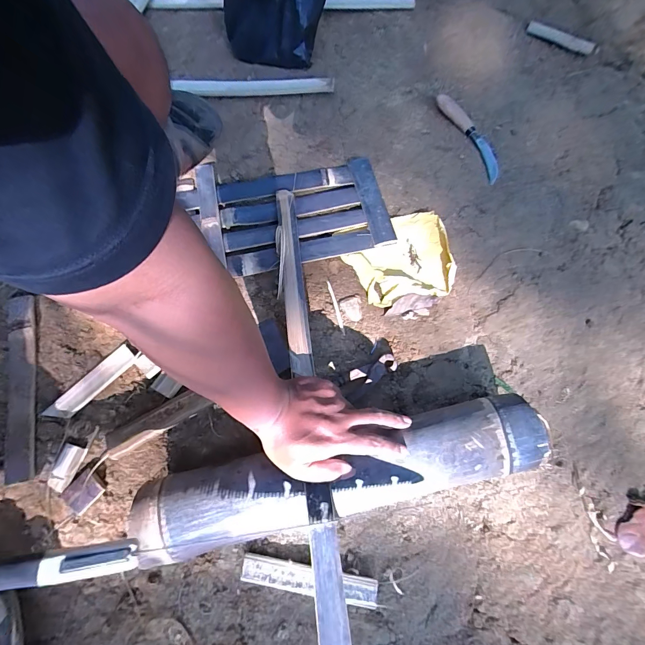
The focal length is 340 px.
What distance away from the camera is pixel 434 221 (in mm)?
575

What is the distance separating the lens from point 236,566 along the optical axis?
0.428 m

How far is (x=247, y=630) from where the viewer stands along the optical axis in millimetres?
410

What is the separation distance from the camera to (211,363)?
24.9 centimetres

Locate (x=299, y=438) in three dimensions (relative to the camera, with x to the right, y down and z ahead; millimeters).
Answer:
(-24, 120, 356)

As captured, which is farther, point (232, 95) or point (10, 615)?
point (232, 95)

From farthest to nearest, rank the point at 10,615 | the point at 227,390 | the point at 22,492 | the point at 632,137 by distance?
1. the point at 632,137
2. the point at 22,492
3. the point at 10,615
4. the point at 227,390

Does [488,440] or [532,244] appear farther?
[532,244]

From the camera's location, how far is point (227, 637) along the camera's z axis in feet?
1.339

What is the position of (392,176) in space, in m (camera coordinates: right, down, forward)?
(0.126, -0.263, 0.620)

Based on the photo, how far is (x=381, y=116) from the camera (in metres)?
0.669

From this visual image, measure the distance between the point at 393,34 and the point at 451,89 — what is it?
0.635 feet

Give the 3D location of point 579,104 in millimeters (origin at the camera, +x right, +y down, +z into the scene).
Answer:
(508, -432, 681)

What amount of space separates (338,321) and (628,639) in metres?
0.521

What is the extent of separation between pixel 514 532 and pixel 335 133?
696 millimetres

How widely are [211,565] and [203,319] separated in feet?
1.244

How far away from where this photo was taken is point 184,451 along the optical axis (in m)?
0.480

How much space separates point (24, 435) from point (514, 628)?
26.31 inches

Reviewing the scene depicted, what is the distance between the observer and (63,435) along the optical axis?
48.1 cm

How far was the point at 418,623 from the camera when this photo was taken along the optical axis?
16.13 inches

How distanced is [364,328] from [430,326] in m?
0.100

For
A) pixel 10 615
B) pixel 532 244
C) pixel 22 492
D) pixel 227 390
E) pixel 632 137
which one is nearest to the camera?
pixel 227 390

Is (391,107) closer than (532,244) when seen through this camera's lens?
No
